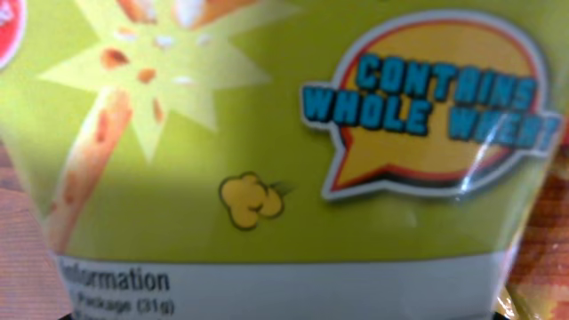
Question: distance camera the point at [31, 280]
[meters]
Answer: Roughly 0.201 meters

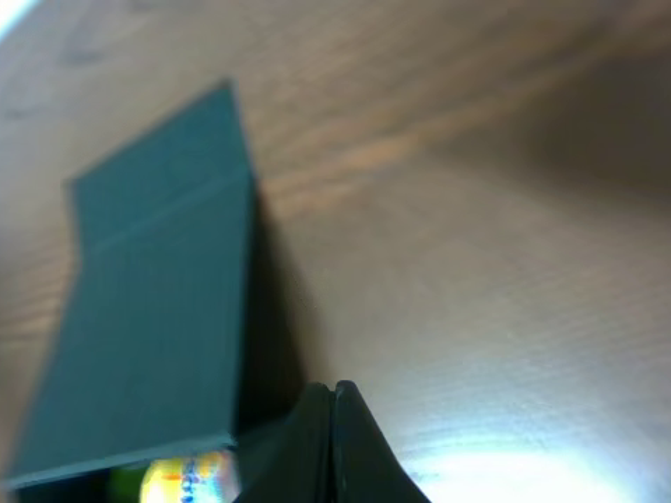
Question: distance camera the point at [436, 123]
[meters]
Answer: Roughly 0.262 meters

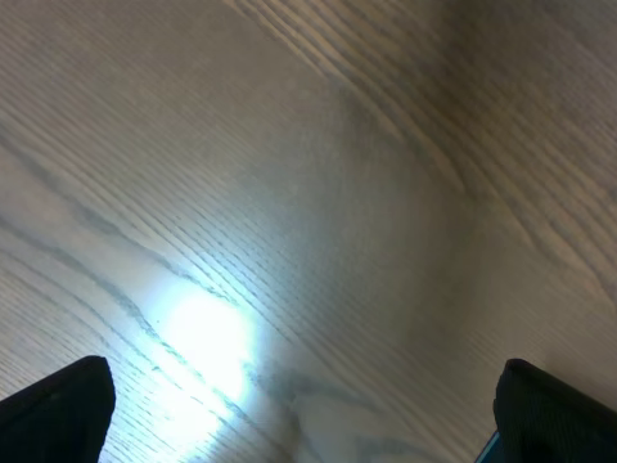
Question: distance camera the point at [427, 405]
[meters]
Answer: Roughly 0.347 meters

